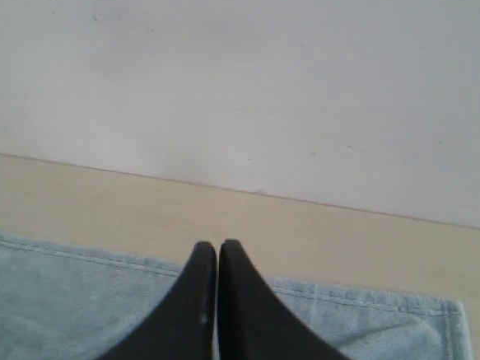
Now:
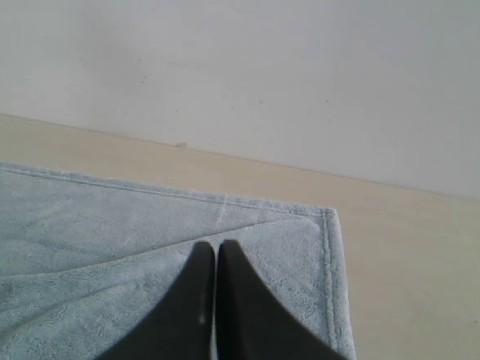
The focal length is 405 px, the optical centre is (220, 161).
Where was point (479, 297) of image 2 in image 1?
out of view
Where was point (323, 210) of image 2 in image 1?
[444, 305]
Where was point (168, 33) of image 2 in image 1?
[229, 90]
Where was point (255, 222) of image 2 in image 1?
[355, 332]
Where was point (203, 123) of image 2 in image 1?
[284, 176]
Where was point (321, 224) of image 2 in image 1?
[443, 331]
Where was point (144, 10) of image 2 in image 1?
[199, 69]
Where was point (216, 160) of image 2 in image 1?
[304, 216]
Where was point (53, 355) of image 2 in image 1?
out of view
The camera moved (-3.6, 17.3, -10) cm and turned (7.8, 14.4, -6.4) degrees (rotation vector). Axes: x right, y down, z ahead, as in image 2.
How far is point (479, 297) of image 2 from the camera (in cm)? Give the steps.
In image 1: out of view, so can't triangulate
Depth ≈ 43.8 cm
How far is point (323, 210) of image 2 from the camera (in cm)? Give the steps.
In image 1: (444, 305)
Lens distortion: small
With the camera's turn undone = (444, 305) rotated by (-7.8, -14.4, 6.4) degrees = (315, 372)
Shift in y = 372 - 210 = 162 px
Pixels from centre = 372 - 161 = 211 px
Depth = (focal length · move down - pixels from centre · move ahead) / shift = (405 · 17.3 - 211 · (-10)) / 162 = (7006.5 - (-2110)) / 162 = 9116.5 / 162 = 56.3 cm
